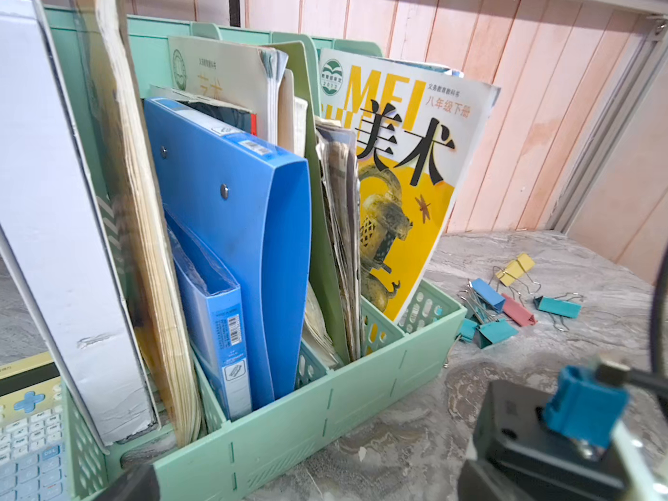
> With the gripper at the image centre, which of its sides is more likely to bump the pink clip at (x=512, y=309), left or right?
Right.
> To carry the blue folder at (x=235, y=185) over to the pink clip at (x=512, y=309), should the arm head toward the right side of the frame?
Yes.
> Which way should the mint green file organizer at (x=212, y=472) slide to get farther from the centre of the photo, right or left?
Left.
